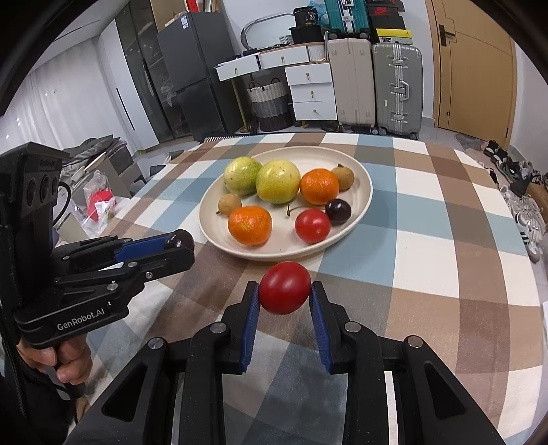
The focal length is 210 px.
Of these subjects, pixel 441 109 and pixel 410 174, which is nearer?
pixel 410 174

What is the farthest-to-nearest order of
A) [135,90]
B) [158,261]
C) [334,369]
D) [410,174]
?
[135,90] > [410,174] > [158,261] > [334,369]

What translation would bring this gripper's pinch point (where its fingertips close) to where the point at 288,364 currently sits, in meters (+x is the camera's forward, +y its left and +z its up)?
(0.009, -0.002, -0.060)

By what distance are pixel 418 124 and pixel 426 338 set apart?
1.697m

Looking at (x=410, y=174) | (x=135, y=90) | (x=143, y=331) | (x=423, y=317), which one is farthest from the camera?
(x=135, y=90)

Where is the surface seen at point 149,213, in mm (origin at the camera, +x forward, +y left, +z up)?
(325, 246, 43)

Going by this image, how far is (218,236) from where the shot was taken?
229 millimetres

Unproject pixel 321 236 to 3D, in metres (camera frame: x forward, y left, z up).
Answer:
(0.191, -0.034, 0.000)

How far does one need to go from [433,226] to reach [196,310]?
0.267m

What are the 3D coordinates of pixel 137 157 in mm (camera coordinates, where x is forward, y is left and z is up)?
(2695, 2437, 1319)

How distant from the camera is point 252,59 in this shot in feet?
4.202

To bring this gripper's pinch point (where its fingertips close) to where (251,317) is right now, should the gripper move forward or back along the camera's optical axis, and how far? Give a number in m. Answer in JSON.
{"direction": "back", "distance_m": 0.040}

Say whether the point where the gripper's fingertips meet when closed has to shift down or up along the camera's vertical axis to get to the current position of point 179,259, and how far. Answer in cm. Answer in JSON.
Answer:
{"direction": "up", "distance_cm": 2.1}

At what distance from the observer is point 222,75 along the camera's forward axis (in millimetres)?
1450

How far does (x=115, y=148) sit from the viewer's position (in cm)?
123.5

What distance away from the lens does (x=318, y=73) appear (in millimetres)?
1268

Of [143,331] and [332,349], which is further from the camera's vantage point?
[143,331]

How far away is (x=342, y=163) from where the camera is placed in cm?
27.0

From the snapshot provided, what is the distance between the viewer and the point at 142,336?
168 mm

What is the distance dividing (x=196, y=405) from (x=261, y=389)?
4.39 inches

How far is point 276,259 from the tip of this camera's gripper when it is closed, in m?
0.059

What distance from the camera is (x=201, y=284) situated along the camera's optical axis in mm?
202

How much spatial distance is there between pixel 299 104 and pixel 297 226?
178.1 centimetres

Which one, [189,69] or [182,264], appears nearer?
[182,264]

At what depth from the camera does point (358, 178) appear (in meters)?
0.245

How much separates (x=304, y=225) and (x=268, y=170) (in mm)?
80

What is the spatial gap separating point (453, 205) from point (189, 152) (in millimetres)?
601
